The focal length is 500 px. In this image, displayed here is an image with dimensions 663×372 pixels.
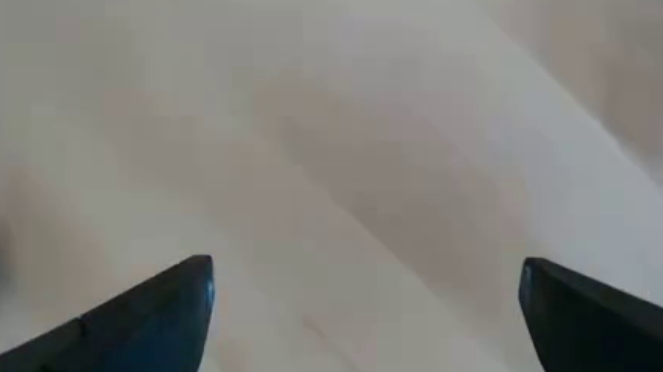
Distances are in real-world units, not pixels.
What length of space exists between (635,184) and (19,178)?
26.0 centimetres

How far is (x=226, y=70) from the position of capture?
205mm

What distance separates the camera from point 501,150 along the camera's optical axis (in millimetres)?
196

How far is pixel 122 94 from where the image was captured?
0.212 m

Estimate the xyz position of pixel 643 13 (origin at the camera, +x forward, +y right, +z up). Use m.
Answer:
(0.184, 0.114, 0.063)

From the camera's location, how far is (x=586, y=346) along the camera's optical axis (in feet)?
0.276

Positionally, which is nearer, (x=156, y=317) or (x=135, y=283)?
(x=156, y=317)

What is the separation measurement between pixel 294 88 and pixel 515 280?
0.118 m

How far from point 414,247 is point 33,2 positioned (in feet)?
0.629

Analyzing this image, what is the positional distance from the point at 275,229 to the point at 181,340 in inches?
4.89

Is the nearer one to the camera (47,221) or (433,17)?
(433,17)

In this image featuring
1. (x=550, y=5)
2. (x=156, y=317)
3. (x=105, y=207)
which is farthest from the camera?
(x=105, y=207)

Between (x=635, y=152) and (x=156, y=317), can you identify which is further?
(x=635, y=152)

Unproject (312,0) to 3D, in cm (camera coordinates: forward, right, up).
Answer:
(19.7, -0.7, 7.3)

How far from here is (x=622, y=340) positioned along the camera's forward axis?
75mm

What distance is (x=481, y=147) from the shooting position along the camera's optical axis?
0.647 feet

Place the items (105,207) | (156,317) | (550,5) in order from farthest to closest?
(105,207) → (550,5) → (156,317)

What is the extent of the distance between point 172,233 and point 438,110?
12.4 centimetres

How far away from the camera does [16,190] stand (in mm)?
224

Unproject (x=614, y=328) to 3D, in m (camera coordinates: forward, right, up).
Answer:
(0.077, 0.044, -0.022)

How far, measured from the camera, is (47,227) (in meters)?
0.225

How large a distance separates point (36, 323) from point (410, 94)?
0.202m

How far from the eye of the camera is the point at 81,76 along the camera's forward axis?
0.698 ft
